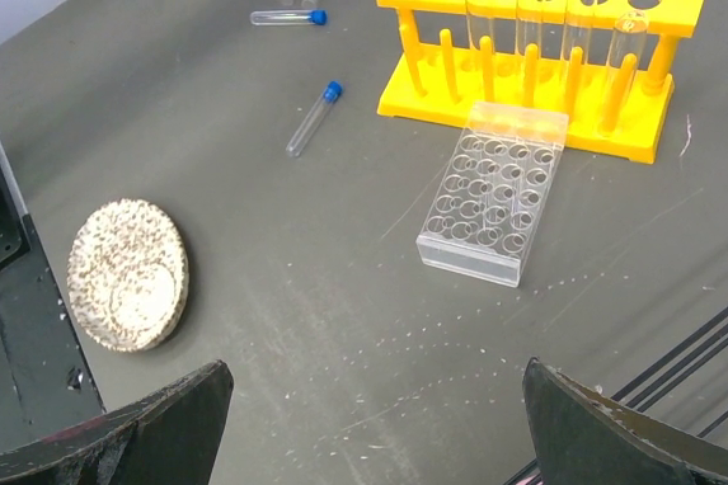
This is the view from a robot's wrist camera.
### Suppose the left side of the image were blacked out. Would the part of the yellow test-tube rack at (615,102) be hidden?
no

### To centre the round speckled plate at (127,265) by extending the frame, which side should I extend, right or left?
left

